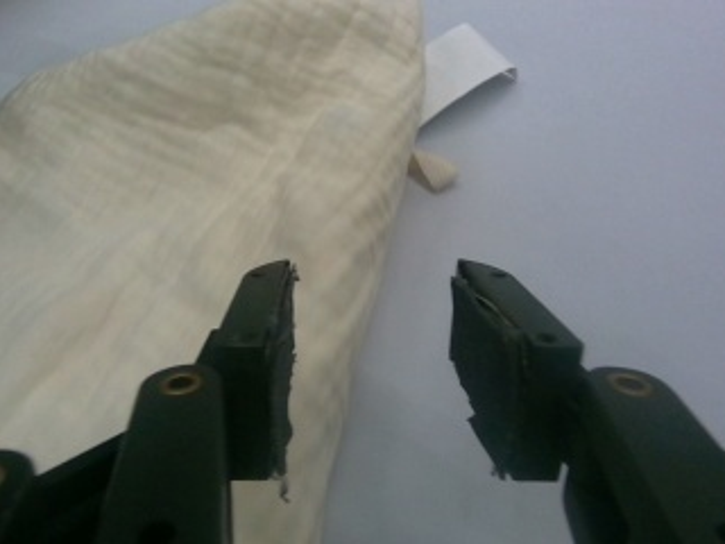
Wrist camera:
The depth of the cloth at (148, 216) is 18.3 centimetres.
The range from the camera to the small white label at (465, 69) is 22.4 centimetres.
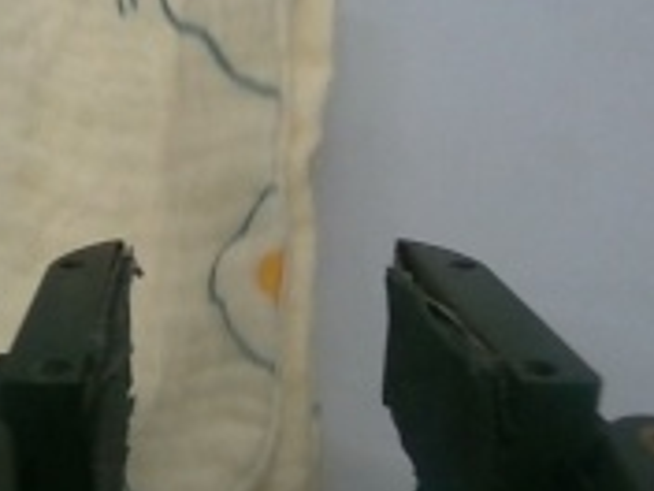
The depth of the point at (477, 303) is 8.8 centimetres.
The range from the camera to the point at (291, 20) is 15.5 centimetres.
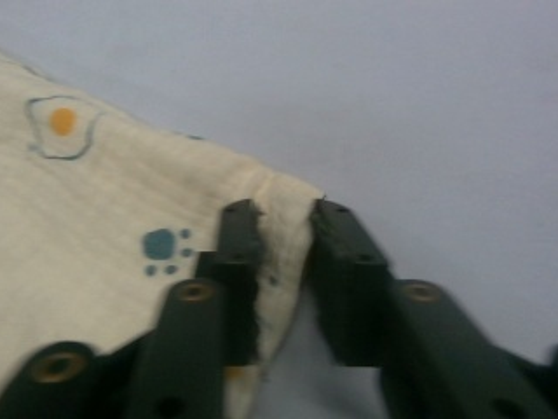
The depth of the point at (537, 145) is 13.2 centimetres.
The range from the camera to the cloth at (56, 227) is 10.3 centimetres.
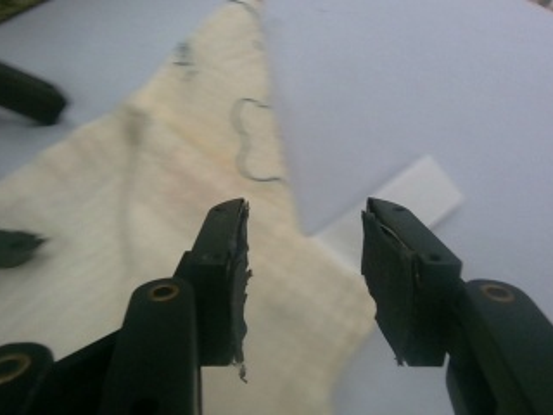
The depth of the point at (313, 332) is 16.4 centimetres.
The range from the camera to the point at (322, 344) is 16.2 centimetres.
